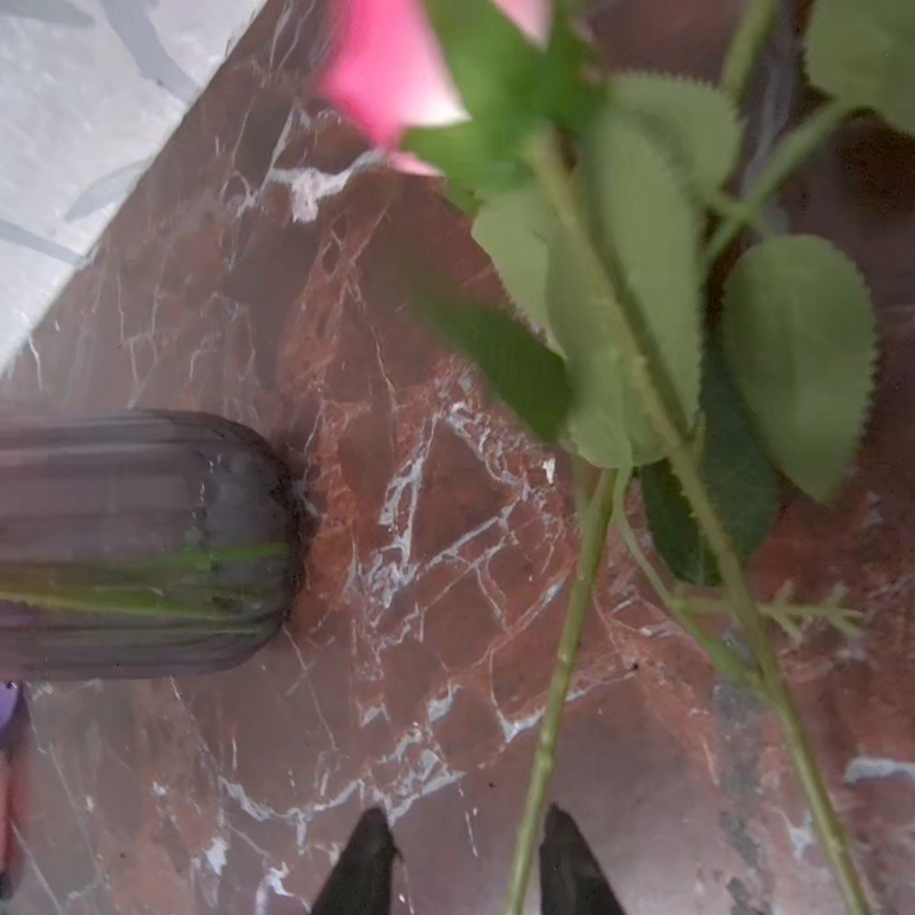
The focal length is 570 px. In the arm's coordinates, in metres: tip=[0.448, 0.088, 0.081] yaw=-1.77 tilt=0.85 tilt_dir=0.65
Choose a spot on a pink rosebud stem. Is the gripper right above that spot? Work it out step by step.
Pink rosebud stem: at (553, 702)
Going straight down, the gripper lands at: (639, 729)
Gap right in the image ≈ -0.025 m
Gap up in the image ≈ 0.003 m
Image right, in the arm's axes = (cos(yaw), sin(yaw)) = (cos(-1.77), sin(-1.77)) = (-0.198, -0.980)
Image up, in the arm's axes = (-sin(yaw), cos(yaw)) = (0.980, -0.198)
Move = gap right × image right + gap up × image up = -0.025 × (-0.198, -0.980) + 0.003 × (0.980, -0.198) = (0.008, 0.024) m
New position = tip + move = (0.448, 0.088) + (0.008, 0.024) = (0.456, 0.112) m
Length of the move = √(0.008² + 0.024²) = 0.025 m
Lined up (within 0.02 m)? 0.025 ≥ 0.02, so no
